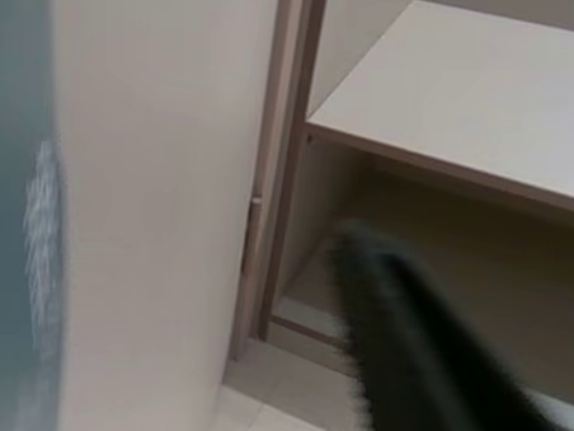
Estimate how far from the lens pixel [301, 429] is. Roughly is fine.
Approximately 122 centimeters
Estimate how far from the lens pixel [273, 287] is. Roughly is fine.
Approximately 126 centimeters
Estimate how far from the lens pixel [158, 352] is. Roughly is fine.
Approximately 65 centimeters
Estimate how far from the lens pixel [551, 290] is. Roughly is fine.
Approximately 144 centimeters
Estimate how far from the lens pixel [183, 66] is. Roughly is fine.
Approximately 54 centimeters
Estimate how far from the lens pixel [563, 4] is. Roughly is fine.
Approximately 144 centimeters
